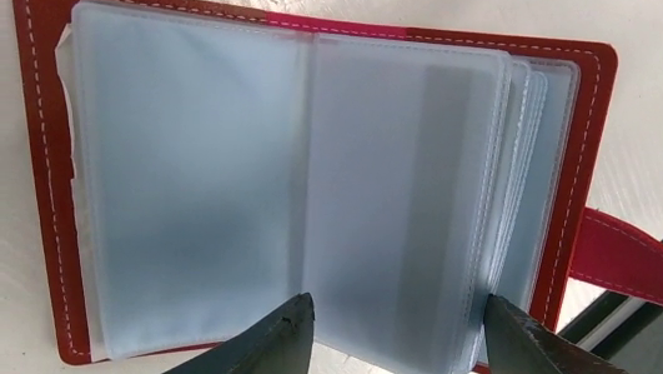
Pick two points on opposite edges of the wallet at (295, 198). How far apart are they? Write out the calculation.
Actual size ≈ 14.0 cm
Edges: (33, 167), (576, 232)
Size in pixels = √((576 − 33)² + (232 − 167)²) = 547 px
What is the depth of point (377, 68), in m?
0.13
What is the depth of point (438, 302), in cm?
13.5
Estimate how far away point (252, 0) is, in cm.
13.4
